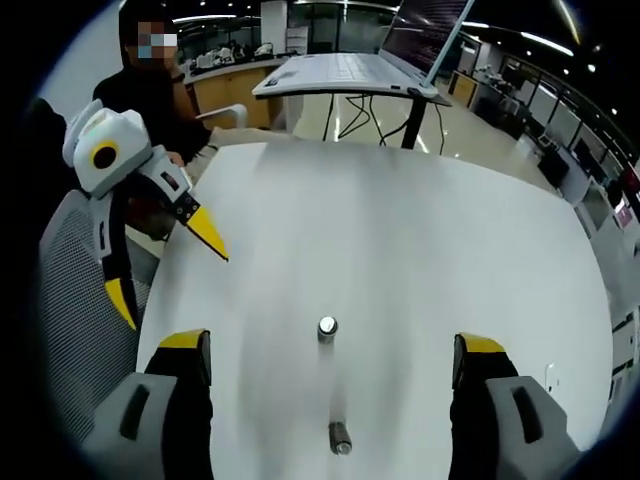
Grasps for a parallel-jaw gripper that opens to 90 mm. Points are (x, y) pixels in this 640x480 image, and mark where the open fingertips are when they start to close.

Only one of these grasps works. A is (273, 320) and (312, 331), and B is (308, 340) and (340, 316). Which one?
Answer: B

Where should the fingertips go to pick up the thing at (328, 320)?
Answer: [[306, 327], [348, 335]]

